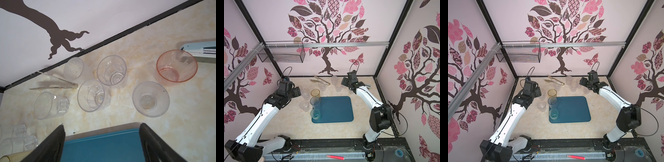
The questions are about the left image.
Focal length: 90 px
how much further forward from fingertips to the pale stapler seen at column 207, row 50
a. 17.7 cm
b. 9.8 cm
a. 17.7 cm
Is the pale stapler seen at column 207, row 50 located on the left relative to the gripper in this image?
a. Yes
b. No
b. No
